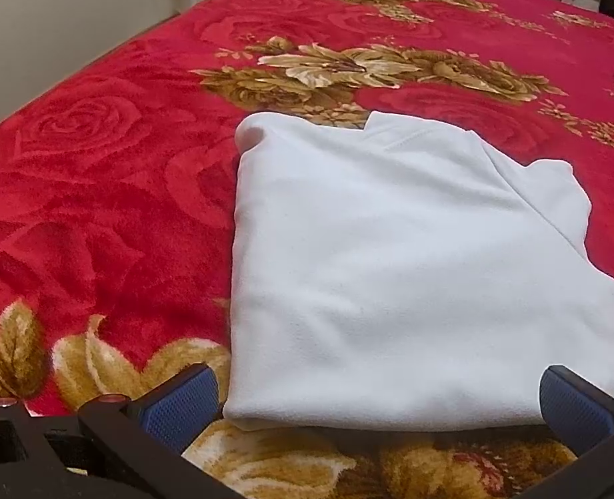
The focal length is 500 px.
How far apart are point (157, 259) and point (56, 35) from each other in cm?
161.1

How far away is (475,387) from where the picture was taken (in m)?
0.23

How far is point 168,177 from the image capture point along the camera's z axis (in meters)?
0.40

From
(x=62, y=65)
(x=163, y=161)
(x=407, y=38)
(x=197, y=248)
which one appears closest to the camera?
(x=197, y=248)

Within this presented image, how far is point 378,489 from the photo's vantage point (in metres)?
0.22

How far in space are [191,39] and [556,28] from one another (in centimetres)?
90.2

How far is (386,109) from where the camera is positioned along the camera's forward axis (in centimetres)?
54.0

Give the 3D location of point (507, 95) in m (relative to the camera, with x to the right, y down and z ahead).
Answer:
(0.269, -0.213, 0.616)

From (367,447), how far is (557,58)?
87.4 centimetres

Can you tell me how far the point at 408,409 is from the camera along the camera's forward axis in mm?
228

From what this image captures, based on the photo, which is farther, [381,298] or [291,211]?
[291,211]

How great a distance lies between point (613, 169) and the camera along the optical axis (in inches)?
18.76

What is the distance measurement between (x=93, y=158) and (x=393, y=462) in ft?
1.19

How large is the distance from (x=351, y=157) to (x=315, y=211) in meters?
0.07

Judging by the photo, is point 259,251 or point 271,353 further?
point 259,251

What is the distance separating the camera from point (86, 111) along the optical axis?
0.50 m

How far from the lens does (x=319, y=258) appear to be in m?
0.28

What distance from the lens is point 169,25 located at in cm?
79.8

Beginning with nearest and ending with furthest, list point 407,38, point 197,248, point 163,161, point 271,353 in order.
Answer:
1. point 271,353
2. point 197,248
3. point 163,161
4. point 407,38

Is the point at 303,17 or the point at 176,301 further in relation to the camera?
the point at 303,17

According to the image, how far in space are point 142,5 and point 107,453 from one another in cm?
228.2

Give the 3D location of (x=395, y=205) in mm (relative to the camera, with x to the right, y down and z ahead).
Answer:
(56, -28, 313)

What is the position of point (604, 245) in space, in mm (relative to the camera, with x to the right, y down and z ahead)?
(251, -3, 368)
